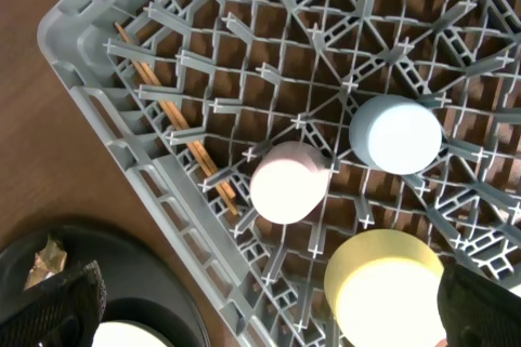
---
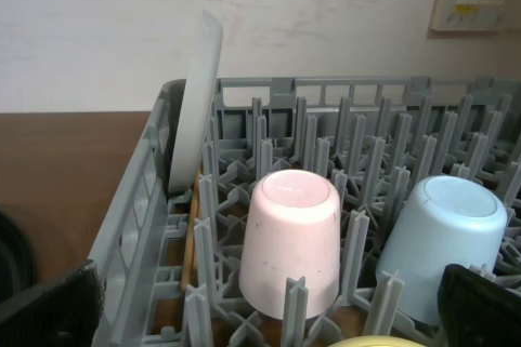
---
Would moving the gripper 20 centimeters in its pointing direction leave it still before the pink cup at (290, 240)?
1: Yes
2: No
2
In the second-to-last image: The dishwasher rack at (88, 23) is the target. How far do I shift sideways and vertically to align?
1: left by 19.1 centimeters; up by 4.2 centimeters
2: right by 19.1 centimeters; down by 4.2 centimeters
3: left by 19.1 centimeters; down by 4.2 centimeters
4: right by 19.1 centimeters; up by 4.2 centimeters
1
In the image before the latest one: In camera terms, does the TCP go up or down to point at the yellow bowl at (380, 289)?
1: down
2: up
1
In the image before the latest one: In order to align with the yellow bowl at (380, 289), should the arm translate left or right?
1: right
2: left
1
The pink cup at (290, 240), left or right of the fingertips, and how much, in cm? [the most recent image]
right by 1.3 centimeters
